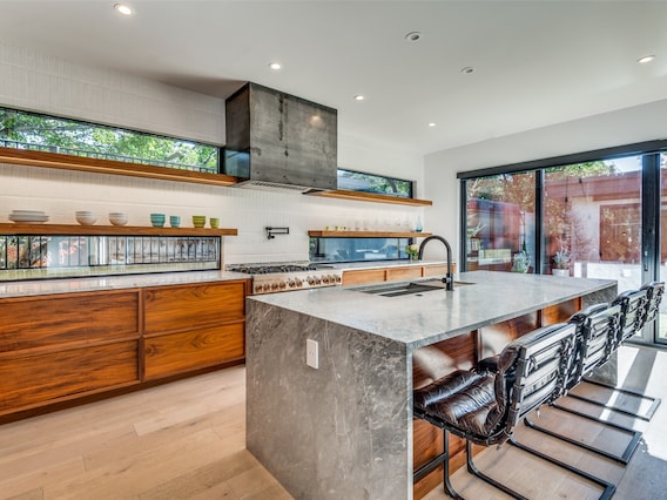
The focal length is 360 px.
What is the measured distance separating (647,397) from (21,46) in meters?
5.49

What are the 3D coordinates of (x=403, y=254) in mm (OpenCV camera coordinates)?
(1172, 71, 6103)

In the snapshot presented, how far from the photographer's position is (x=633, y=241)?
4367 mm

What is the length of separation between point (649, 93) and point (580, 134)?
0.79 metres

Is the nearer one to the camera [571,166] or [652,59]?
[652,59]

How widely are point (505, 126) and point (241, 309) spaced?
4146mm

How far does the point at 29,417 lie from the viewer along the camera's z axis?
232cm

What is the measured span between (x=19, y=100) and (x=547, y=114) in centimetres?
536

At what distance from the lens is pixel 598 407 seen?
2615mm

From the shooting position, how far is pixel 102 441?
2.07 metres

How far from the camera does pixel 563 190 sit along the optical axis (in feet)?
16.1

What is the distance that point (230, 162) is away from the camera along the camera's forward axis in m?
3.76

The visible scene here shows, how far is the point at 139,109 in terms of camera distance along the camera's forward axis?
3.27 metres

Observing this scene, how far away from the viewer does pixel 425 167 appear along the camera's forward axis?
6.38 meters

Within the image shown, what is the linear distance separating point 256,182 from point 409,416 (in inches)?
113

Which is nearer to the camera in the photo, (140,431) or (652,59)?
(140,431)

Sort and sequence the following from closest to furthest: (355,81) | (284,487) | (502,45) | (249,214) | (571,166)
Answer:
1. (284,487)
2. (502,45)
3. (355,81)
4. (249,214)
5. (571,166)

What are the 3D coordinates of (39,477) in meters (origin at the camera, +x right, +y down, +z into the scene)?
(-1.51, 1.17, 1.75)

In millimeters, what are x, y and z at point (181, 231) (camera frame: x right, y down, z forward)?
(-1463, -174, 3339)

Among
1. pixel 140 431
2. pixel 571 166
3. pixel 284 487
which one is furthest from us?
pixel 571 166

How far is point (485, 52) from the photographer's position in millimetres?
2900

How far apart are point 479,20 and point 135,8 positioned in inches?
90.6

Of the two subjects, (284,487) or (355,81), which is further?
(355,81)
